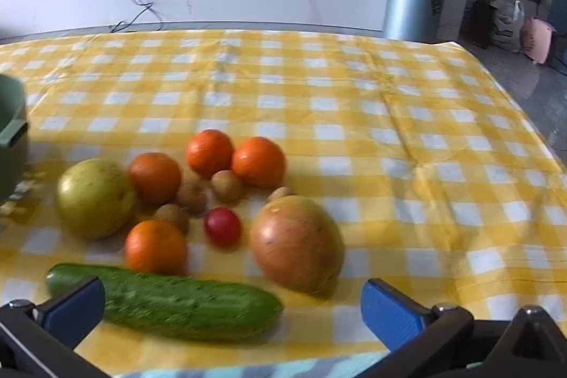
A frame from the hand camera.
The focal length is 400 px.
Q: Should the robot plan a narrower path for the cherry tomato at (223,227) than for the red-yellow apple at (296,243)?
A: Yes.
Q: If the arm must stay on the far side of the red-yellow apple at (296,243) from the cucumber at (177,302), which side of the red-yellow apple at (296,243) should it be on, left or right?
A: Right.
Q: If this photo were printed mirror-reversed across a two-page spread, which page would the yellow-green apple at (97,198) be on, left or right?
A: Right.
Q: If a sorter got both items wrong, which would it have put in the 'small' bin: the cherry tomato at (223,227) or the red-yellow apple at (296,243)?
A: The red-yellow apple.
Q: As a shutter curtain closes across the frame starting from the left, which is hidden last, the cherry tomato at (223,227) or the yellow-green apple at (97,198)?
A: The cherry tomato.
